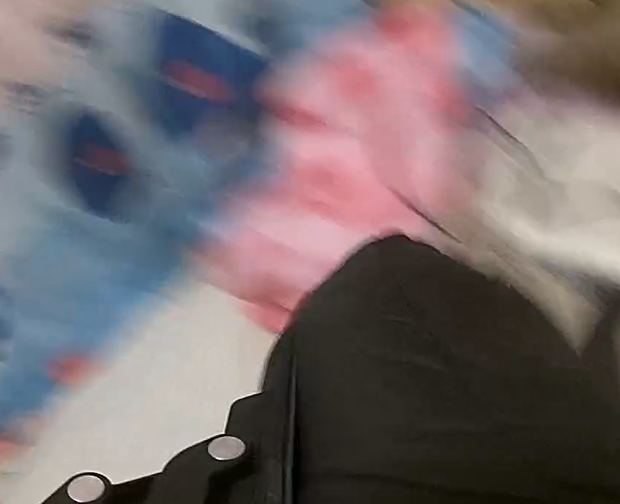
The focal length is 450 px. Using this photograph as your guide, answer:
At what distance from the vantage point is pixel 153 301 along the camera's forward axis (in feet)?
2.42

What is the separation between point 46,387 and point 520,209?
0.88 meters

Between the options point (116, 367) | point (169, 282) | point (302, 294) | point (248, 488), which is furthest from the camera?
point (169, 282)

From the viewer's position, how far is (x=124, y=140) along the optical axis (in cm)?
63.7

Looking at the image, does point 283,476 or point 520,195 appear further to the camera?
point 520,195

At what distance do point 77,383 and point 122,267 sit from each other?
24.2 cm

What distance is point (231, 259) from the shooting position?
1.689 ft

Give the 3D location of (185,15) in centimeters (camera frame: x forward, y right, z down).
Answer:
(61.7, -19.2, -36.5)

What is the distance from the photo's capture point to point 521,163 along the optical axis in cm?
38.5

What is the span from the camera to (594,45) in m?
0.35

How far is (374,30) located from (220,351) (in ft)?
1.45

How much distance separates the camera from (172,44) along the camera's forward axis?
0.61m

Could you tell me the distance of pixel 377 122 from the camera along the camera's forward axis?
0.48 meters

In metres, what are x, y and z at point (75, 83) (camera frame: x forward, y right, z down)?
(0.588, -0.354, -0.253)

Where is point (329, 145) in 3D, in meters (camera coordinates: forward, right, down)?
(0.519, 0.022, -0.124)

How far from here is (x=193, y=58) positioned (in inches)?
24.75

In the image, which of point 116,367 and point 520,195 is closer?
point 520,195

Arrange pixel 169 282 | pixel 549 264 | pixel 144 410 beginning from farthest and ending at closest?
pixel 169 282 > pixel 144 410 > pixel 549 264

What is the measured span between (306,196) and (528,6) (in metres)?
0.34

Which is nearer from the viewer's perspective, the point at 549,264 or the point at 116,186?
the point at 549,264

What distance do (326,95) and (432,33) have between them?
16.3 centimetres

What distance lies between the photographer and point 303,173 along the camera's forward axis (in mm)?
499

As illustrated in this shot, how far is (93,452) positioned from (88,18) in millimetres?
647
